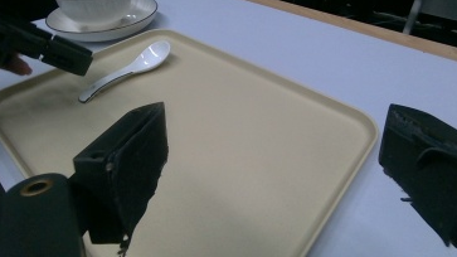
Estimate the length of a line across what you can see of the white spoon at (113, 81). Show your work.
Real size ≈ 13.5 cm
Edges: (83, 102), (169, 45)
Size in pixels = √((169 - 83)² + (102 - 45)²) = 103 px
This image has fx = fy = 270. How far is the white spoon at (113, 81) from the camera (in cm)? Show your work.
Depth = focal length · real size / size in pixels = 270 · 13.5 / 103 = 35.4 cm
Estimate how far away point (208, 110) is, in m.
0.32
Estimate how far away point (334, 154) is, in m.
0.27
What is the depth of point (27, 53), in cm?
25.3
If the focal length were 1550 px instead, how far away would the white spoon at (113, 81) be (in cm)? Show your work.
Depth = focal length · real size / size in pixels = 1550 · 13.5 / 103 = 203.2 cm
